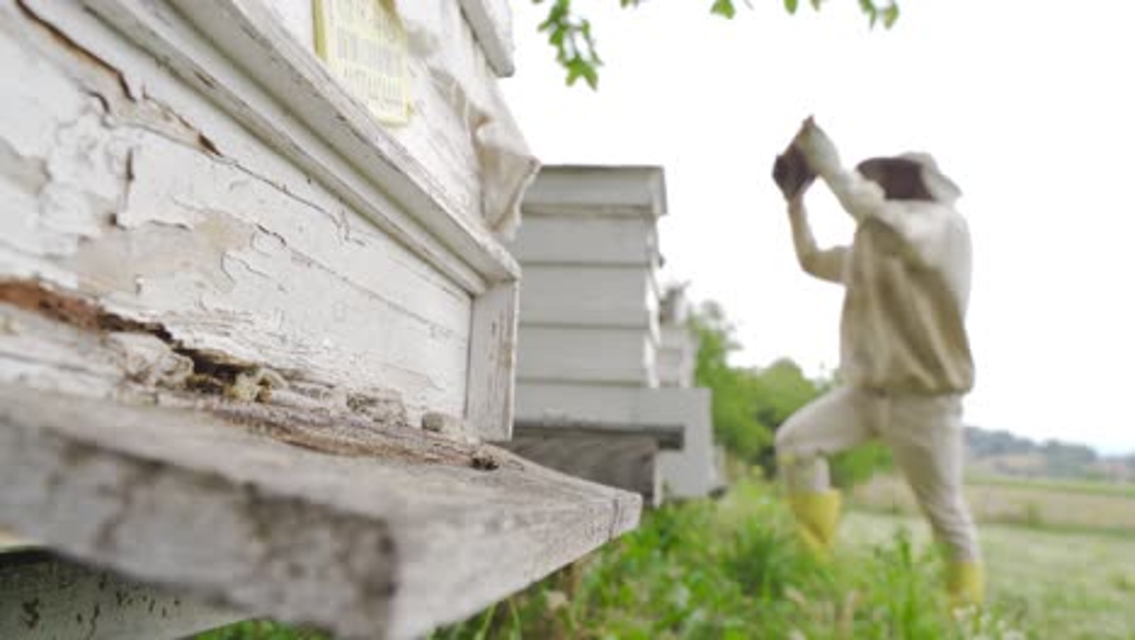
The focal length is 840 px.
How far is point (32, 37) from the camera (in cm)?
94.0
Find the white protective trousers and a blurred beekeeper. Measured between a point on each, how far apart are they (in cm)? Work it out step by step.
White protective trousers: at (908, 444), depth ≈ 315.7 cm
Blurred beekeeper: at (886, 343), depth ≈ 316.7 cm
Difference in the image plane ≈ 38.8 cm
Depth difference = 316.7 − 315.7 = 1.0 cm
Distance = √(difference in the image plane² + depth difference²) = √(38.8² + 1.0²) = 38.8 cm
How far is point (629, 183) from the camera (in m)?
3.279
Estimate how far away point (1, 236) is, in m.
0.917
